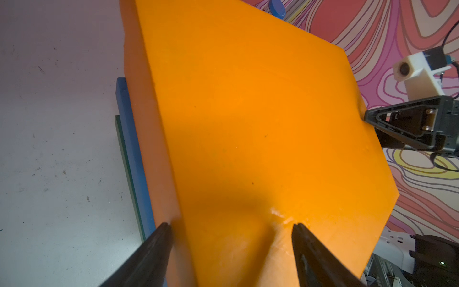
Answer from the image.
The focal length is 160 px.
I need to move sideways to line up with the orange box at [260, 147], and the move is 0.8 inches to the right.
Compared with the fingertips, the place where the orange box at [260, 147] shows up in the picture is higher.
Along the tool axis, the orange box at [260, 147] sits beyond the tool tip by 1.3 inches.
